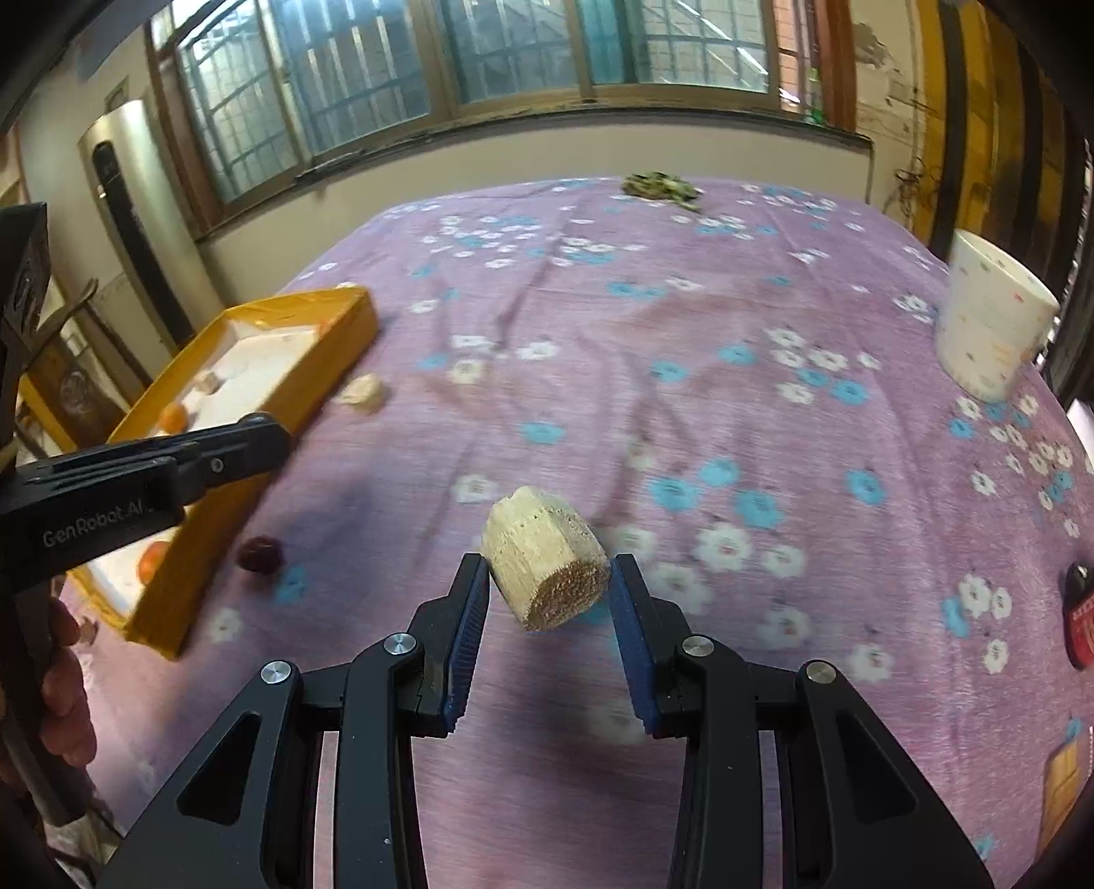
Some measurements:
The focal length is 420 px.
[request] Hey, how wide's the beige cylindrical chunk at pixel <543, 563>, in centimetres? Digits only.
[reply] 3.1
[request] How far into the scene is the dark fruit at pixel <260, 552>, counting from the camera, in centimetres? Digits only.
[reply] 17.8
[request] Quick one: the tray at pixel <321, 369> or the beige cylindrical chunk at pixel <543, 563>, which is farther out from the camera?
[reply] tray
[request] I'd like to know the distance between the dark fruit at pixel <260, 552> and the beige cylindrical chunk at pixel <543, 563>. Use centimetres. Digits only.
[reply] 16.5
